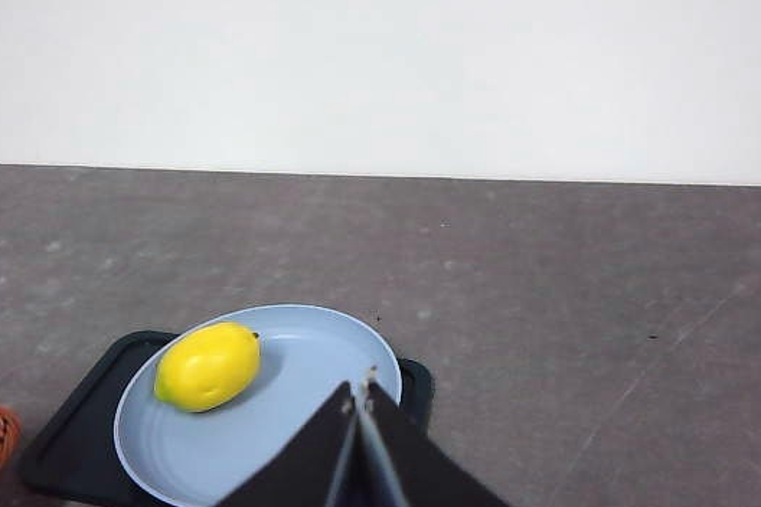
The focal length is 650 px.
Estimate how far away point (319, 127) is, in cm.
78.8
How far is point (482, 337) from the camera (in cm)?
54.3
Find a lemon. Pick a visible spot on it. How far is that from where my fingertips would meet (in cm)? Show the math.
Where the fingertips would meet: pixel (358, 398), depth ≈ 13.4 cm
Lemon: pixel (208, 365), depth ≈ 44.8 cm
Forward = object depth - fingertip depth = 44.8 - 13.4 = 31.4 cm
Right of the fingertips ≈ -10.4 cm
Down from the fingertips ≈ 3.8 cm
Total distance = √(forward² + right² + down²) = √(31.4² + (-10.4)² + 3.8²) = 33.3 cm
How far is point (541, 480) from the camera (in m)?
0.422
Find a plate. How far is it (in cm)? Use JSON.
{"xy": [264, 419], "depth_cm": 46.3}
